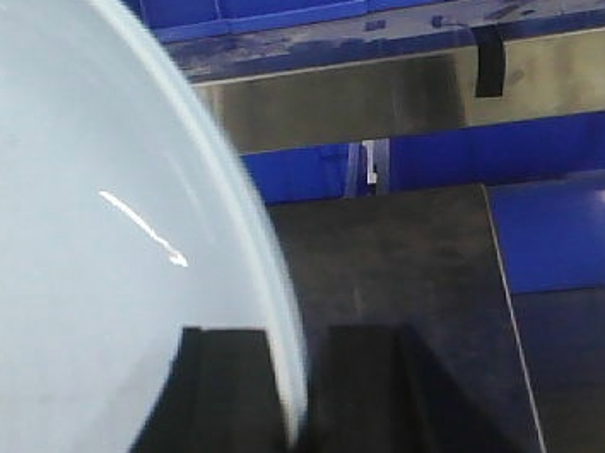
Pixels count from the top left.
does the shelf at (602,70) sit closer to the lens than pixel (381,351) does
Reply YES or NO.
NO
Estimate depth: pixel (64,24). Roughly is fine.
13 centimeters
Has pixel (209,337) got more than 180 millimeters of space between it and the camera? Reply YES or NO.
NO
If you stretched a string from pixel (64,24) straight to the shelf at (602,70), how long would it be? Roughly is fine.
48 centimeters
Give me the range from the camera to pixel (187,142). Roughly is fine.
13 centimeters
